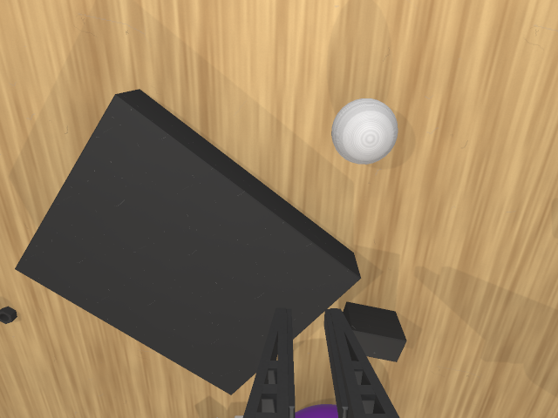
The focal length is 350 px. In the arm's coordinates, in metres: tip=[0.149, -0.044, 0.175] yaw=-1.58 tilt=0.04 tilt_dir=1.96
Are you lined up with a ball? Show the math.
Ball: at (364, 131)
Where the gripper would land: (302, 187)
Offset right in the picture ≈ 0.034 m
Offset up in the picture ≈ 0.049 m
Picture right, in the arm's axes = (cos(yaw), sin(yaw)) = (cos(-1.58), sin(-1.58)) = (-0.009, -1.000)
Picture up, in the arm's axes = (-sin(yaw), cos(yaw)) = (1.000, -0.009)
Move = offset right · picture right + offset up · picture up = 0.034 · (-0.009, -1.000) + 0.049 · (1.000, -0.009) = (0.049, -0.034) m
Target = tip + move = (0.149, -0.044) + (0.049, -0.034) = (0.198, -0.078) m
Length of the move = √(0.049² + (-0.034)²) = 0.060 m
Lined up (within 0.02 m)? 0.060 ≥ 0.02, so no
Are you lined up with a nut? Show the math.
Nut: at (7, 314)
Where the gripper would land: (302, 187)
Offset right in the picture ≈ -0.254 m
Offset up in the picture ≈ -0.121 m
Picture right, in the arm's axes = (cos(yaw), sin(yaw)) = (cos(-1.58), sin(-1.58)) = (-0.009, -1.000)
Picture up, in the arm's axes = (-sin(yaw), cos(yaw)) = (1.000, -0.009)
Move = offset right · picture right + offset up · picture up = -0.254 · (-0.009, -1.000) + (-0.121) · (1.000, -0.009) = (-0.119, 0.255) m
Target = tip + move = (0.149, -0.044) + (-0.119, 0.255) = (0.030, 0.211) m
Length of the move = √((-0.119)² + 0.255²) = 0.281 m
Lined up (within 0.02 m)? 0.281 ≥ 0.02, so no
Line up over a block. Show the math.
Block: at (376, 331)
Where the gripper would land: (302, 187)
Offset right in the picture ≈ 0.059 m
Offset up in the picture ≈ -0.103 m
Picture right, in the arm's axes = (cos(yaw), sin(yaw)) = (cos(-1.58), sin(-1.58)) = (-0.009, -1.000)
Picture up, in the arm's axes = (-sin(yaw), cos(yaw)) = (1.000, -0.009)
Move = offset right · picture right + offset up · picture up = 0.059 · (-0.009, -1.000) + (-0.103) · (1.000, -0.009) = (-0.104, -0.058) m
Target = tip + move = (0.149, -0.044) + (-0.104, -0.058) = (0.045, -0.102) m
Length of the move = √((-0.104)² + (-0.058)²) = 0.119 m
Lined up before moving (within 0.02 m)? 0.119 ≥ 0.02, so no
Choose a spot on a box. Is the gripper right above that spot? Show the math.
Box: at (182, 246)
Where the gripper would land: (302, 187)
Offset right in the picture ≈ -0.080 m
Offset up in the picture ≈ -0.031 m
Picture right, in the arm's axes = (cos(yaw), sin(yaw)) = (cos(-1.58), sin(-1.58)) = (-0.009, -1.000)
Picture up, in the arm's axes = (-sin(yaw), cos(yaw)) = (1.000, -0.009)
Move = offset right · picture right + offset up · picture up = -0.080 · (-0.009, -1.000) + (-0.031) · (1.000, -0.009) = (-0.030, 0.080) m
Target = tip + move = (0.149, -0.044) + (-0.030, 0.080) = (0.119, 0.036) m
Length of the move = √((-0.030)² + 0.080²) = 0.085 m
Lined up (within 0.02 m)? 0.085 ≥ 0.02, so no
